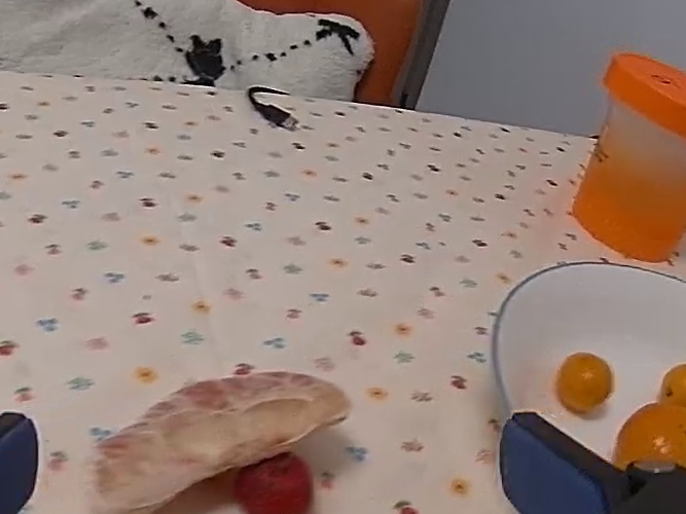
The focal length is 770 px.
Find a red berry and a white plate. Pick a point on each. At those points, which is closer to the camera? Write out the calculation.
Red berry: at (277, 488), depth ≈ 21.6 cm
White plate: at (648, 322), depth ≈ 32.7 cm
Compare the depths: 21.6 < 32.7
Answer: red berry
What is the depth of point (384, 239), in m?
0.382
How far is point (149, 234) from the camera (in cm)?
33.9
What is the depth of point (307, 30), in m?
0.802
